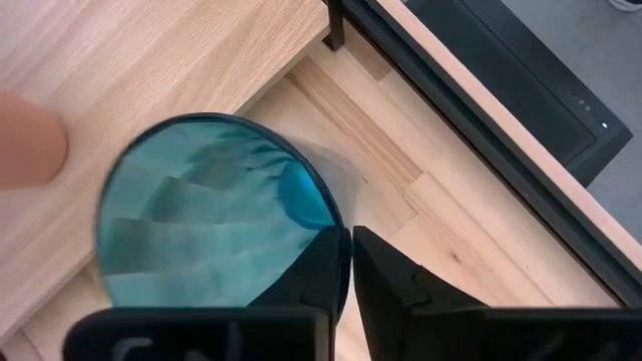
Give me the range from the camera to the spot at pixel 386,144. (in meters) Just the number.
0.261
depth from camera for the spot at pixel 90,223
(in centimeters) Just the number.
24.0
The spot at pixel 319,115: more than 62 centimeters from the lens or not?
No.
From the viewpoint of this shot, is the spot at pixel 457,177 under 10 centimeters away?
No.
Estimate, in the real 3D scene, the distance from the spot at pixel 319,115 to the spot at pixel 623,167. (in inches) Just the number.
47.7
